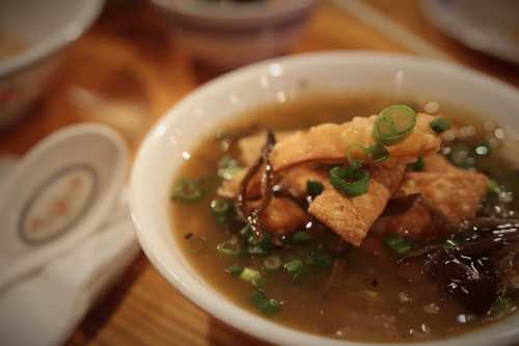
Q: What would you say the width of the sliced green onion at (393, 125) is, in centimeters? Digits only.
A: 1.3
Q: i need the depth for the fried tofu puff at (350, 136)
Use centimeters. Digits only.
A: 29.0
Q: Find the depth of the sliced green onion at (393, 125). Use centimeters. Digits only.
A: 28.0
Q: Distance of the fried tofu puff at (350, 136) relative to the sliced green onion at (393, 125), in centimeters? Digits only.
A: 1.8
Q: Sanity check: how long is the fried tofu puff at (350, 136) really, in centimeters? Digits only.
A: 6.1
